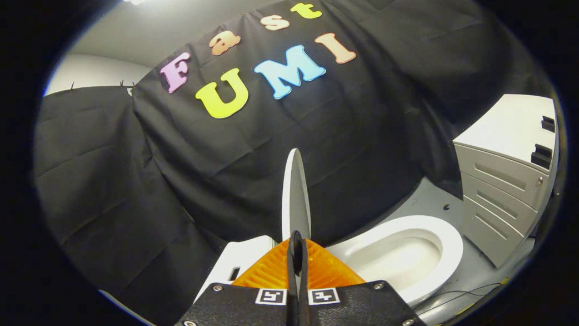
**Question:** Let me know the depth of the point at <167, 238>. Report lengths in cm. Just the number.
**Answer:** 77.8

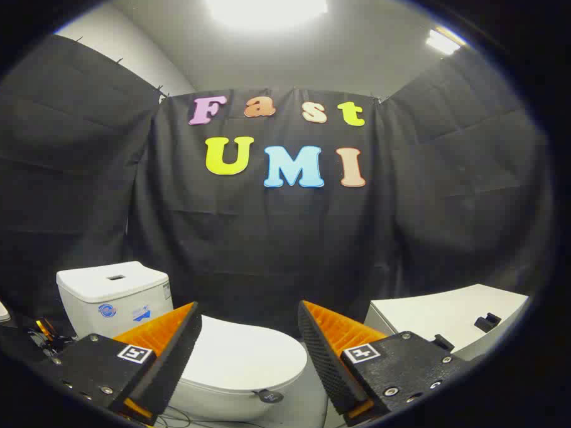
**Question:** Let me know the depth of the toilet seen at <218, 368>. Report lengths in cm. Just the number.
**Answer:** 33.4

